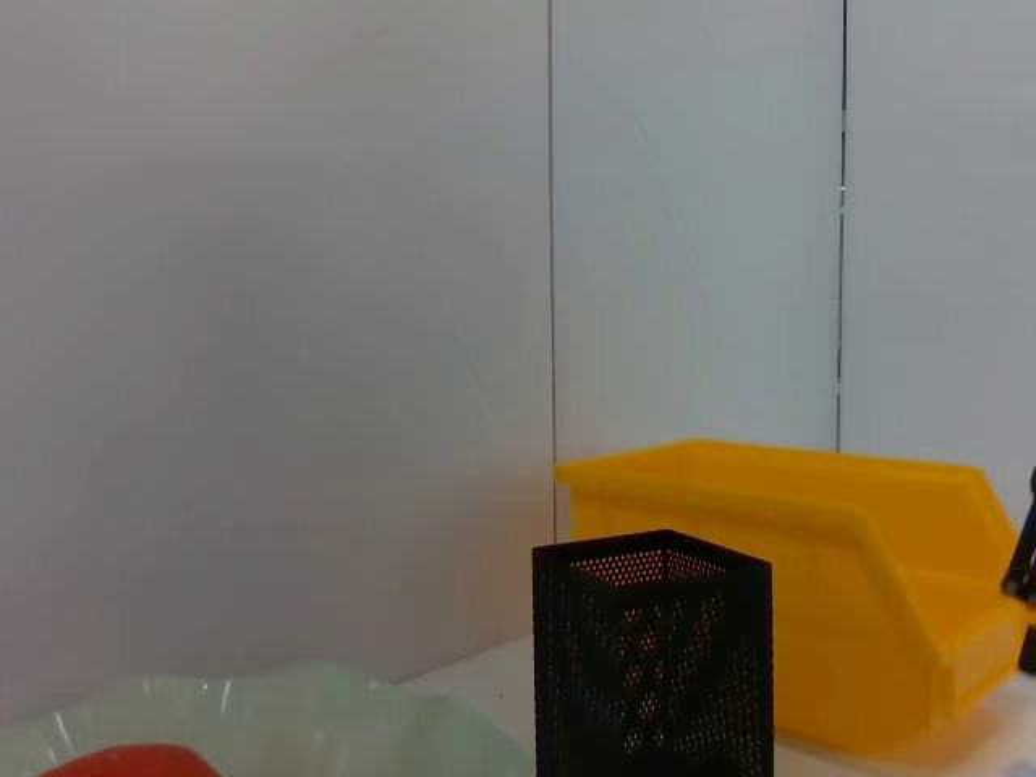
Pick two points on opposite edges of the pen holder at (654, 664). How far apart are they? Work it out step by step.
True span: about 9.7 cm
Edges: (534, 653), (772, 653)
Span in pixels = 772 - 534 = 238 px
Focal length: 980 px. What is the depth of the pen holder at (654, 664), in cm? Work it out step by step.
Distance from the camera = focal length * true span / span in pixels = 980 * 9.7 / 238 = 39.9 cm
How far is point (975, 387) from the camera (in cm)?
85.2
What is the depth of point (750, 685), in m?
0.379
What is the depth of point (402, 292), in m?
0.552
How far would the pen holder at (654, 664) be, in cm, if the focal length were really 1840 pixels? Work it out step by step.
Distance from the camera = focal length * true span / span in pixels = 1840 * 9.7 / 238 = 75.0 cm
